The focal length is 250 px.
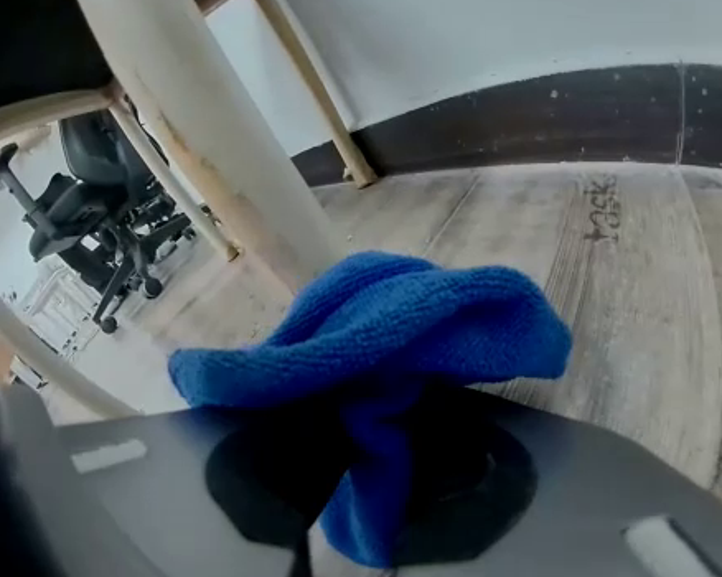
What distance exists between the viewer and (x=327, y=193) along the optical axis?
0.468 m

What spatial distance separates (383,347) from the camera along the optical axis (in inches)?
2.71

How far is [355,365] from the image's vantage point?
70 mm

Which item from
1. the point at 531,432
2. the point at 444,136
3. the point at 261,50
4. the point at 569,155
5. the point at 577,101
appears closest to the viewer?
the point at 531,432

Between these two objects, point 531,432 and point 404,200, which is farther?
point 404,200

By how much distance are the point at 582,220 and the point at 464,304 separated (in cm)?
15.4

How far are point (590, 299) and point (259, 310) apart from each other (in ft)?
0.977

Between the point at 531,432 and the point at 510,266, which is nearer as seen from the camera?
the point at 531,432

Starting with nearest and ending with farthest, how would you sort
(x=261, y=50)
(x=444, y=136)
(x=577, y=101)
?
(x=577, y=101) < (x=444, y=136) < (x=261, y=50)

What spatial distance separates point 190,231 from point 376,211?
1.316 meters

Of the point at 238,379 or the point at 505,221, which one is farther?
the point at 505,221

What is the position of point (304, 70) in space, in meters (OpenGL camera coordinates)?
(-0.087, 0.304, -0.272)

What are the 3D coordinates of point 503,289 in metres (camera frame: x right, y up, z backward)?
(0.043, -0.001, -0.068)

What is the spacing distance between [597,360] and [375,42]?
1.182 feet

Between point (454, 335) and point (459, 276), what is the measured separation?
19mm

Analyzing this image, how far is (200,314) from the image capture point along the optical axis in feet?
1.200

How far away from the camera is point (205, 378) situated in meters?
0.070

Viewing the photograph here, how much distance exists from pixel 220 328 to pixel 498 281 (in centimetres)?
32.0

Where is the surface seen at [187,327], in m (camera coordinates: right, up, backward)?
(-0.275, -0.066, -0.358)

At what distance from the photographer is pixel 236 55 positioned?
14.10 inches

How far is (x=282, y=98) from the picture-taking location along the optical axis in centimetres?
38.8

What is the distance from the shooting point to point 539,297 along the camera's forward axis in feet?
0.227

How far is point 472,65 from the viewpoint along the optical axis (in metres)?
0.174
